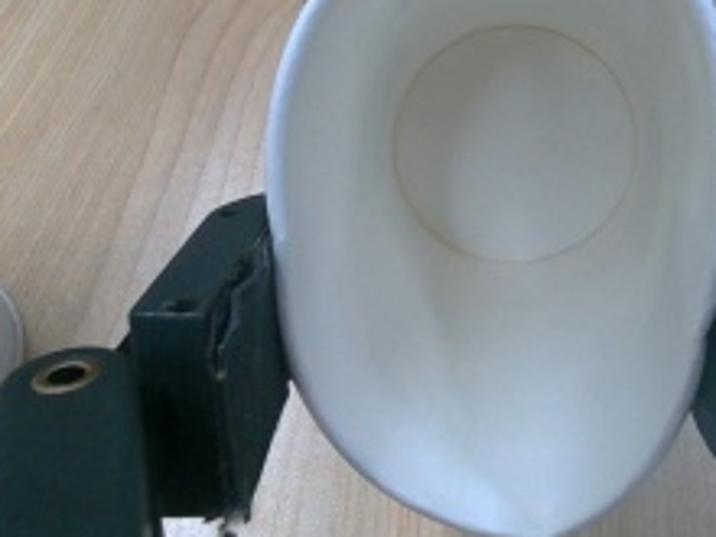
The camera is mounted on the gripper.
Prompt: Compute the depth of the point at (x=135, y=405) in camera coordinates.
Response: 7.3 centimeters

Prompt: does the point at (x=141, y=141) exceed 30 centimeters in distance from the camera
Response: Nope

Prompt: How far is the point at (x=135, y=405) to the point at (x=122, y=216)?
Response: 17.7 centimeters

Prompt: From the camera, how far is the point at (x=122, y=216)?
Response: 23.9 centimeters

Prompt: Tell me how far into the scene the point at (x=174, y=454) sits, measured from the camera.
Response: 8.1 centimeters

